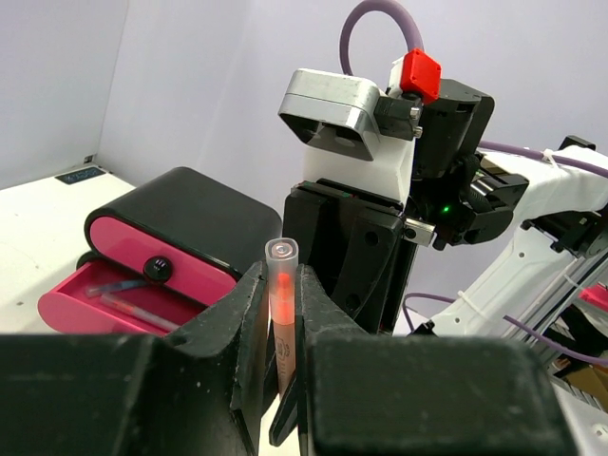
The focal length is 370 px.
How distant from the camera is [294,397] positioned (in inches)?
6.98

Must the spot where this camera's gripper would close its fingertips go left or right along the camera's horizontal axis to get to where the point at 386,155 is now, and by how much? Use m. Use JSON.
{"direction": "right", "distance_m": 0.049}

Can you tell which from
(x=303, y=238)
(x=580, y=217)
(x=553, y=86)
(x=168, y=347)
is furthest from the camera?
(x=553, y=86)

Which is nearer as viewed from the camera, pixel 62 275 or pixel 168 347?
pixel 168 347

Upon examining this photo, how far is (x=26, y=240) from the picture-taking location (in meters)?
0.56

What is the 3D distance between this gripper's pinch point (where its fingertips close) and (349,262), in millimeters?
46

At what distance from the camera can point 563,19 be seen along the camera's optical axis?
1.966ft

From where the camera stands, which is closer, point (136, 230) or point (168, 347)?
point (168, 347)

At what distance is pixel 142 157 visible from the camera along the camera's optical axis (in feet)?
2.83

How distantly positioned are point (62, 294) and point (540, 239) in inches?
21.52

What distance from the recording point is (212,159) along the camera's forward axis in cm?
82.7

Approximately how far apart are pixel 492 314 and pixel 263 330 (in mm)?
469

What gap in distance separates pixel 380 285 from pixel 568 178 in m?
0.28

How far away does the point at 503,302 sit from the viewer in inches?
19.12

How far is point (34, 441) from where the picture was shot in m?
0.03

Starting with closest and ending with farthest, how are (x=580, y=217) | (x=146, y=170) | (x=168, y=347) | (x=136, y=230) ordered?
(x=168, y=347) → (x=136, y=230) → (x=580, y=217) → (x=146, y=170)

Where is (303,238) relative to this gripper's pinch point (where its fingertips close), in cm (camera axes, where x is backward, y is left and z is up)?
(-4.6, -0.9, 1.3)

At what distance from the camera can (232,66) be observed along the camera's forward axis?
0.75 metres

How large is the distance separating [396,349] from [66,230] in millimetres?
697

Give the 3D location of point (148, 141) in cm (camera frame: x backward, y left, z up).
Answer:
(-84.3, 33.6, 20.6)

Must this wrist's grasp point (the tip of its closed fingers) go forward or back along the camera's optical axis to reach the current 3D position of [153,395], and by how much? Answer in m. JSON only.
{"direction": "back", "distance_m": 0.108}

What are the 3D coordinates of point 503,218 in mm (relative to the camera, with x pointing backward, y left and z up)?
(-287, -160, 10)

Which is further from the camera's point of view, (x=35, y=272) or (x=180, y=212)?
(x=35, y=272)

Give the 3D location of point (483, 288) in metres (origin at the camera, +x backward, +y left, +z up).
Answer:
(-0.502, -0.252, -0.077)

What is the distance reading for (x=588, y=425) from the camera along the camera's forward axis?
0.77 metres

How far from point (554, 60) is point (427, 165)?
576mm

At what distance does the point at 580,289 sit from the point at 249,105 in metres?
0.74
